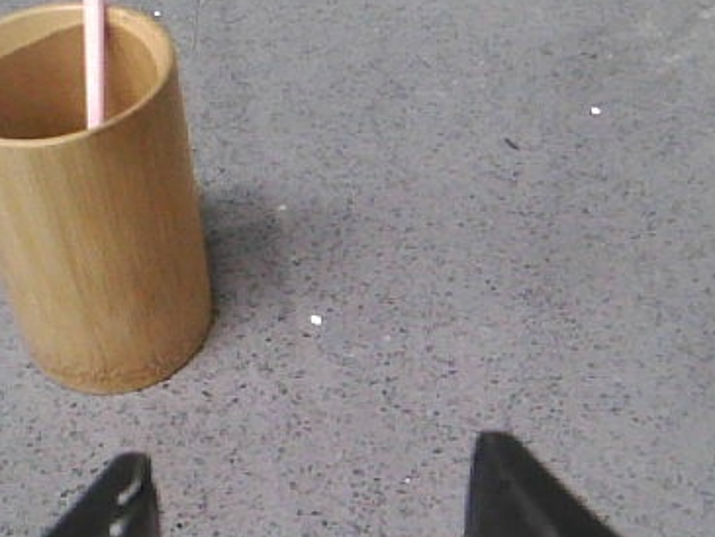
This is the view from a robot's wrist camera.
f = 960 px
> The spot at pixel (91, 434) or the spot at pixel (77, 183): which one is nearer the camera? Format: JSON
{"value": "spot at pixel (77, 183)"}
> From this vantage point, how far off is the spot at pixel (4, 255), in m? Format: JSON
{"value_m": 0.328}
> How far away from the viewer does the spot at pixel (236, 347) sit, in m? Format: JSON
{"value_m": 0.398}
> What's the depth to the spot at pixel (55, 40), in m? Format: JSON
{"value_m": 0.345}
